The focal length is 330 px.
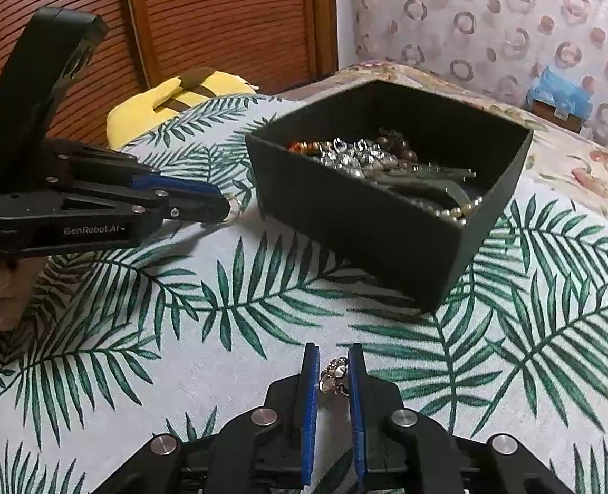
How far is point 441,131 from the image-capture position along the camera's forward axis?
20.8cm

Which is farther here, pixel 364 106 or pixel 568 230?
pixel 364 106

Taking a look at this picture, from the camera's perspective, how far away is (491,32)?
1.33 metres

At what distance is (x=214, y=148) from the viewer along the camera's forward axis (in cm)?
29.1

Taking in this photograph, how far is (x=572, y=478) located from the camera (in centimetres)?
7.4

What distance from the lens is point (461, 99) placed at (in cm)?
103.2

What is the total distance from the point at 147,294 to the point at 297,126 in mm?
137

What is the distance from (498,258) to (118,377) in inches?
8.65

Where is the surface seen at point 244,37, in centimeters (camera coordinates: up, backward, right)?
(70.5, -91.4, -21.2)

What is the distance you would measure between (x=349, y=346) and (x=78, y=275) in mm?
198

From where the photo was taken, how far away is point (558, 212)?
18.1 centimetres

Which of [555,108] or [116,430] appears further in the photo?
[555,108]

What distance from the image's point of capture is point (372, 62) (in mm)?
1240

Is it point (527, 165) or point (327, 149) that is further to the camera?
point (527, 165)

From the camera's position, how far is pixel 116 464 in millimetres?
107

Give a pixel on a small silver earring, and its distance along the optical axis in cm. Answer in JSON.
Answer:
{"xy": [334, 376], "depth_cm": 12.3}

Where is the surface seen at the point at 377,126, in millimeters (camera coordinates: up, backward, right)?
(97, -242, 56)

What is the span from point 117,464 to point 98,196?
126 mm
